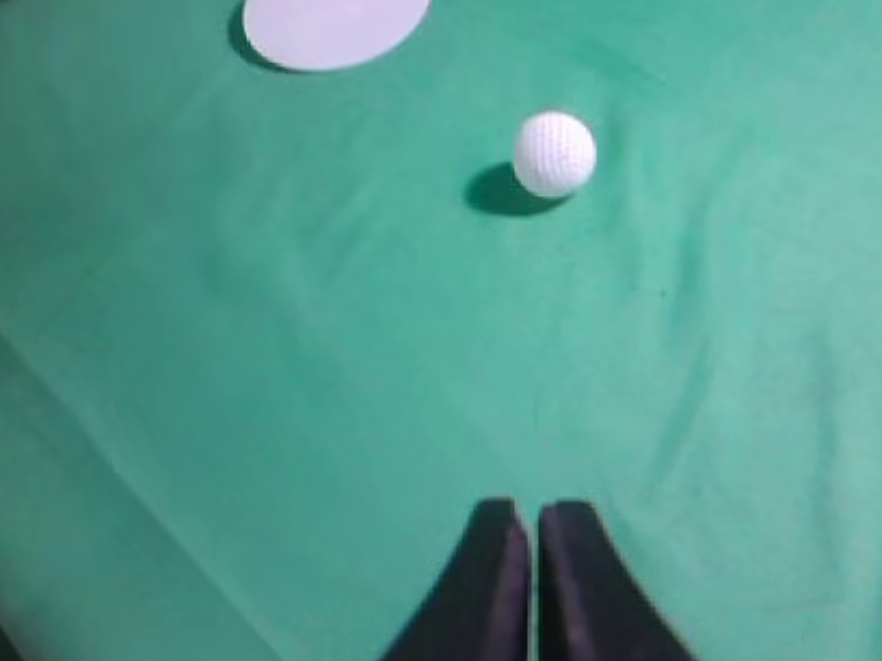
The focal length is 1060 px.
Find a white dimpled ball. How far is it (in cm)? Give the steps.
Position in the image: (554, 154)
Edge pixels: (554, 111), (554, 197)
Apparent size = 197 - 111 = 86 px
Actual size ~ 4.0 cm
Depth = focal length * actual size / apparent size = 1060 * 4.0 / 86 = 49.3 cm
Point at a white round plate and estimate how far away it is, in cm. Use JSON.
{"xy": [338, 3], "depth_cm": 67.8}
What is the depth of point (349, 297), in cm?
49.5
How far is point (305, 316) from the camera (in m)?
0.493
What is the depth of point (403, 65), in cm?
61.9
